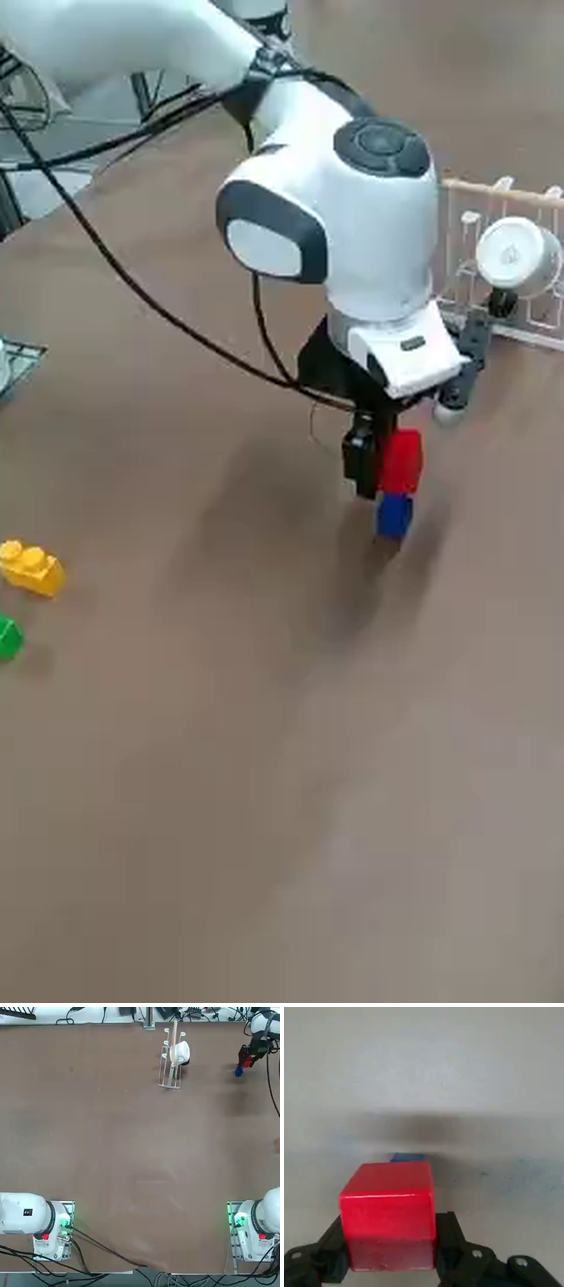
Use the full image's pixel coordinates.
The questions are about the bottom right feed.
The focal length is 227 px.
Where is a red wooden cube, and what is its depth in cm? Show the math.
Location: (388, 1211)
Edge pixels: (341, 1221), (435, 1213)
Span in pixels = √((435 − 341)² + (1221 − 1213)²) = 94 px
True span ≈ 4.7 cm
Depth = focal length × true span ÷ span in pixels = 227 × 4.7 ÷ 94 = 11.4 cm
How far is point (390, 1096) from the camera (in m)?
0.231
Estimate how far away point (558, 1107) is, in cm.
22.4
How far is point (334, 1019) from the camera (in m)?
0.220
